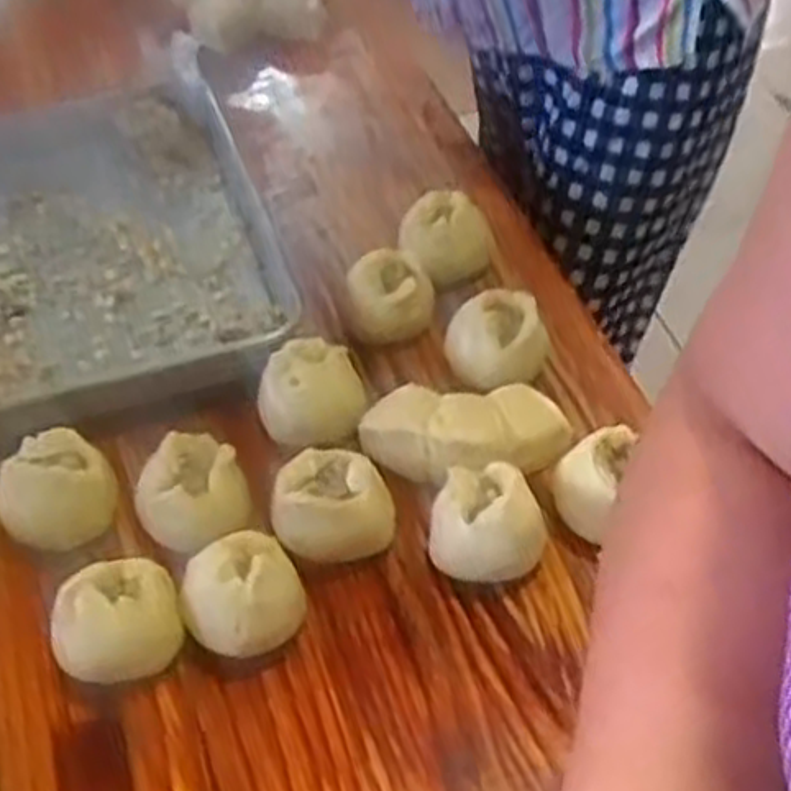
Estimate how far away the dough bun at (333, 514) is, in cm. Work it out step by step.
Opposite edges: (271, 506), (395, 506)
True size ≈ 8.2 cm
Size in the image = 395 - 271 = 124 px
Focal length ≈ 1090 px
Depth = focal length * true size / size in the image = 1090 * 8.2 / 124 = 72.1 cm
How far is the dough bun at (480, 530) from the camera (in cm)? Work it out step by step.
Opposite edges: (488, 463), (487, 585)
True size ≈ 8.1 cm
Size in the image = sqrt((488 - 487)^2 + (585 - 463)^2) = 122 px
Depth = focal length * true size / size in the image = 1090 * 8.1 / 122 = 72.4 cm
